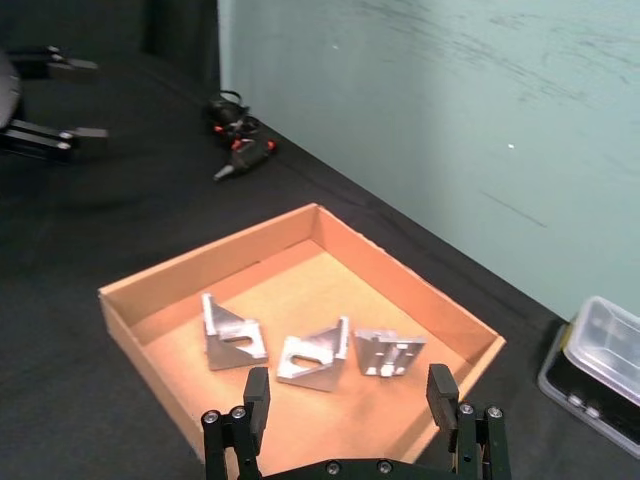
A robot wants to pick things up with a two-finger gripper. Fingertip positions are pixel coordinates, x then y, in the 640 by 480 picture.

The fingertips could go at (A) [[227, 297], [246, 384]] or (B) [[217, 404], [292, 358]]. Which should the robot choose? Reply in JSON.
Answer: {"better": "A", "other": "misses"}

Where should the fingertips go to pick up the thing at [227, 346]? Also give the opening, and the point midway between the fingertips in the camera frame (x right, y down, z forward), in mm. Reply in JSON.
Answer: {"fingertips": [[184, 357], [256, 318]], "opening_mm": 57, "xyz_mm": [-65, 65, 268]}

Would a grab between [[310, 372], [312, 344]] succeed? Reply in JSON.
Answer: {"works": false, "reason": "too_narrow"}

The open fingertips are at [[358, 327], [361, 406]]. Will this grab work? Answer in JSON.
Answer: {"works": false, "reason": "slips"}

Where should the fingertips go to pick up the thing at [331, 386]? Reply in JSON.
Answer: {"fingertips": [[291, 407], [335, 318]]}

